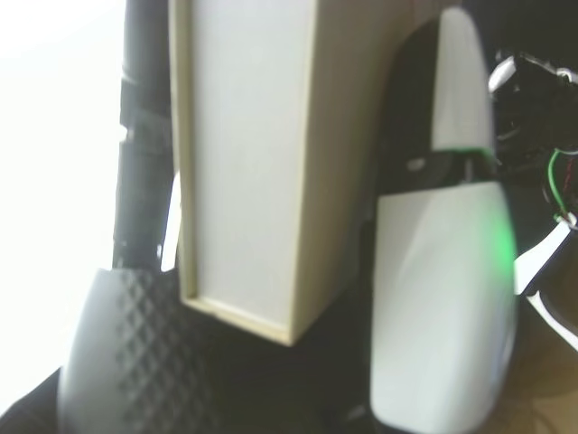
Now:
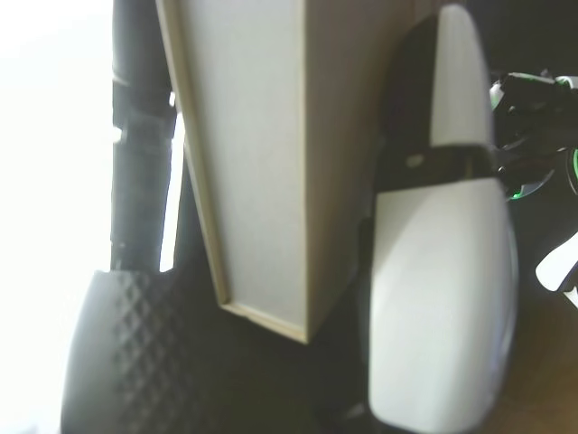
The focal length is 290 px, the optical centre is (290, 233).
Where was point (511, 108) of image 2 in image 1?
[516, 89]
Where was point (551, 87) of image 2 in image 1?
[553, 77]
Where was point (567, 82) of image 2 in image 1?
[566, 76]
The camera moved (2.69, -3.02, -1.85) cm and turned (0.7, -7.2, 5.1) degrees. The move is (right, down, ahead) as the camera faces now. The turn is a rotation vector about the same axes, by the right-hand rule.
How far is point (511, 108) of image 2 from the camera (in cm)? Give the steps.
Same point in image 1: (516, 89)
Lens distortion: too large to triangulate
Depth ≈ 22.7 cm
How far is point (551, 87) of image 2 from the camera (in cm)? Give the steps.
Same point in image 1: (553, 77)
Lens distortion: too large to triangulate
Depth ≈ 22.4 cm
